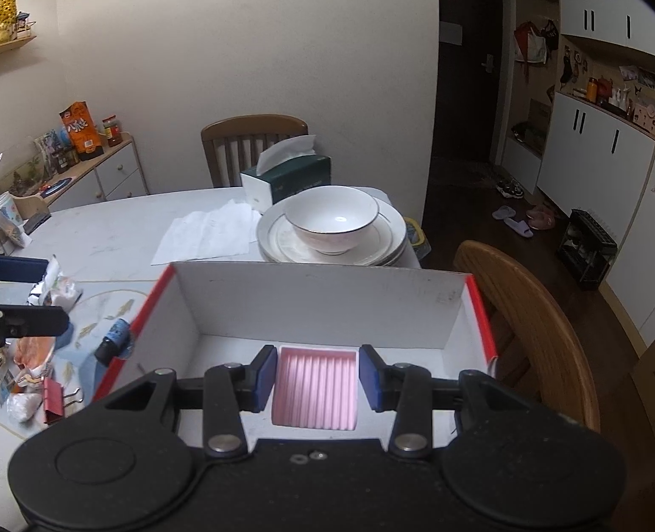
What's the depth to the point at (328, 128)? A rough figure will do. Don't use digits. one hundred sixteen centimetres
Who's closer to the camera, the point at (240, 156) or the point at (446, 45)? the point at (240, 156)
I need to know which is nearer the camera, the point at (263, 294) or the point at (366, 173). the point at (263, 294)
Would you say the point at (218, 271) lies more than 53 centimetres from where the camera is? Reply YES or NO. NO
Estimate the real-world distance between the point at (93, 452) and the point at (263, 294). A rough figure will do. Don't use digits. twenty-five centimetres
